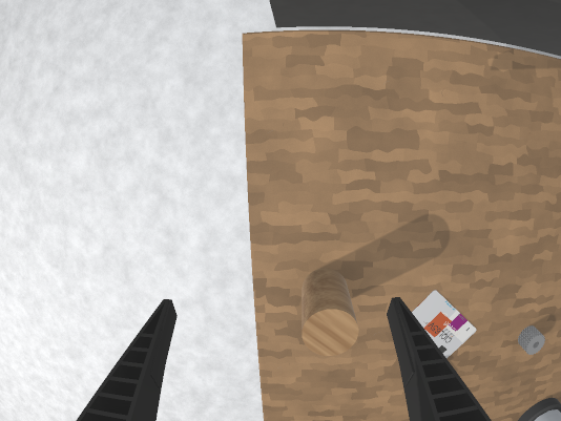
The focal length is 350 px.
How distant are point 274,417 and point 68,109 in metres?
1.085

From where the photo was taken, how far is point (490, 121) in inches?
11.43

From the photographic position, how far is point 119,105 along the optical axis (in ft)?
3.159

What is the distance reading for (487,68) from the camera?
279 millimetres

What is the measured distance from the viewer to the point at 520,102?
0.928ft

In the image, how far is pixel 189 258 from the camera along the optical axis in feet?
3.477

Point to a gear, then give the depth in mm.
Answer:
(531,340), 317 mm

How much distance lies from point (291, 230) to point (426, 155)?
0.145 metres

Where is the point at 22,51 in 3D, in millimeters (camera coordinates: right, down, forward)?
(-932, -582, 930)

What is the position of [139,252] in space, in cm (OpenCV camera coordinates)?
(-46.1, 13.5, 106.7)

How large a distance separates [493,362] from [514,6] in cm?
71.9

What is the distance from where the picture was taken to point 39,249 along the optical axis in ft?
3.595

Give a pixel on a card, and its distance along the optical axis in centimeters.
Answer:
(443,322), 33.9 centimeters

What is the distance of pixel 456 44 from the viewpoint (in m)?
0.276

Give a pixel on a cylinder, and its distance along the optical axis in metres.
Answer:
[328,313], 0.255 metres

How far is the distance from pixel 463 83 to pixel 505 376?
0.366m

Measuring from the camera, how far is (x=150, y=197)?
3.355 ft
